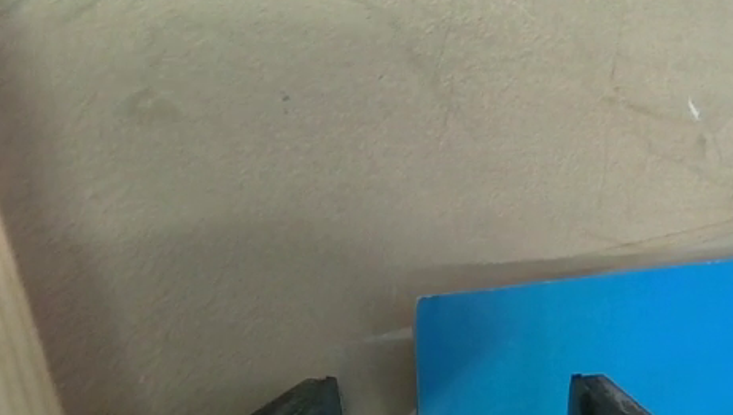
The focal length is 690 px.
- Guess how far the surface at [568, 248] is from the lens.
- Maybe 7.5 inches.
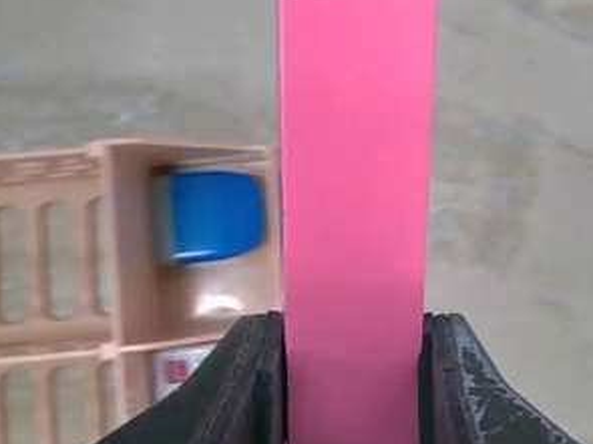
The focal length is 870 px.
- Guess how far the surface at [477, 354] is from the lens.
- Maybe 4.6 inches.
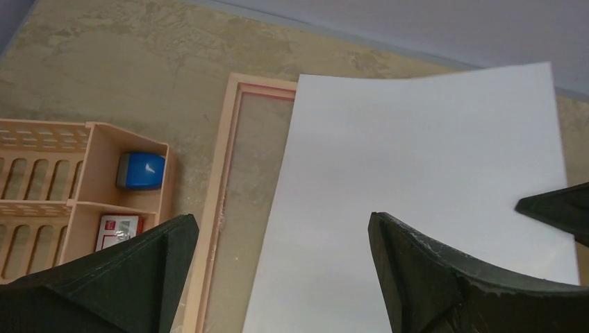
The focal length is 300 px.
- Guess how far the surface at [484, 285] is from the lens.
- Maybe 2.5 inches.
